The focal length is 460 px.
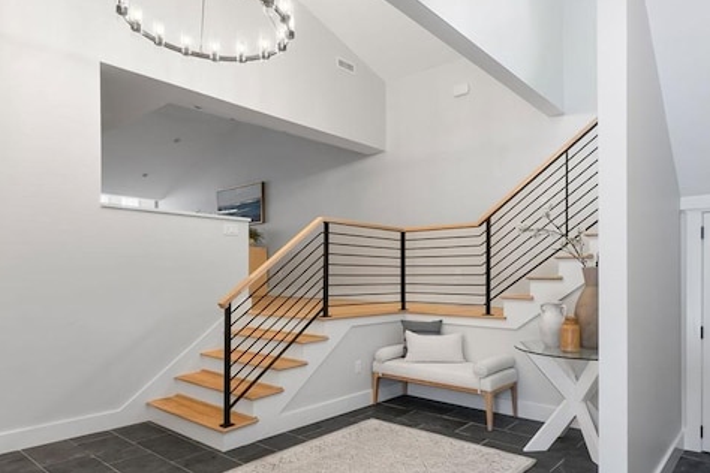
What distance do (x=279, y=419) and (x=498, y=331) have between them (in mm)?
2098

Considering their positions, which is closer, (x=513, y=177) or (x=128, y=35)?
(x=128, y=35)

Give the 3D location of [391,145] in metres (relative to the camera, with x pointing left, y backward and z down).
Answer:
(-0.54, -6.60, -1.26)

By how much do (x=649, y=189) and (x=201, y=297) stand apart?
4.00 m

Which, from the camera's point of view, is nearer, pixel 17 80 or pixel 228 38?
pixel 17 80

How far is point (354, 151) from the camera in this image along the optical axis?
6.99 m

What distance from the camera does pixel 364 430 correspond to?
3762 millimetres

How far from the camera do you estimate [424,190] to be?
6.15m

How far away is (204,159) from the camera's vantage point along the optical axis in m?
9.23

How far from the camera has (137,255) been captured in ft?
13.9

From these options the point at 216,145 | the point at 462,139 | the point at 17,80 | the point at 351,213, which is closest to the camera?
the point at 17,80

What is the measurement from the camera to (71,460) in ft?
10.9

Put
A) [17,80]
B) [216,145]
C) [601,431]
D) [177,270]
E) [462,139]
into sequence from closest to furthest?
[601,431], [17,80], [177,270], [462,139], [216,145]

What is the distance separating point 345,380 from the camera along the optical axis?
14.3 ft

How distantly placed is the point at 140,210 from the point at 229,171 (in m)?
4.69

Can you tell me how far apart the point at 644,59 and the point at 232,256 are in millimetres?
4017

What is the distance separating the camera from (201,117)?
804 centimetres

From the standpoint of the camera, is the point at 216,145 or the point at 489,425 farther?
the point at 216,145

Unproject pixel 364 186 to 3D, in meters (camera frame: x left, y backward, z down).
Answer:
(-0.16, -6.88, -0.73)

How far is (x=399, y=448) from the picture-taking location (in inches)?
132

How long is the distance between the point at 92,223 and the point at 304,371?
216 centimetres

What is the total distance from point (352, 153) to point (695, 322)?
4.90m

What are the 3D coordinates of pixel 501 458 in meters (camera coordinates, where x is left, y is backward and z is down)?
(-1.03, -3.11, 1.57)
